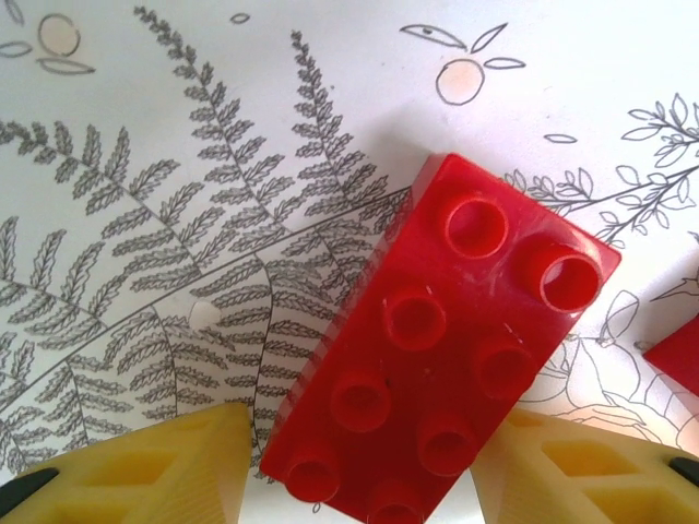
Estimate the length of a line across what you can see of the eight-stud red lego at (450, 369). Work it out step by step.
True size ≈ 3.2 cm
Endpoints: (347, 308), (511, 406)
Size in the image = √((511 − 347)² + (406 − 308)²) = 191 px
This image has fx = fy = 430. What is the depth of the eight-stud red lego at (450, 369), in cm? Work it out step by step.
Depth = focal length × true size / size in the image = 430 × 3.2 / 191 = 7.2 cm
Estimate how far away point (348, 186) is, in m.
0.081
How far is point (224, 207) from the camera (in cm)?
8.3
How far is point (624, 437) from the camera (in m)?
0.071
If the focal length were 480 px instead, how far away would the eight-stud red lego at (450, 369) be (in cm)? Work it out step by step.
Depth = focal length × true size / size in the image = 480 × 3.2 / 191 = 8.0 cm
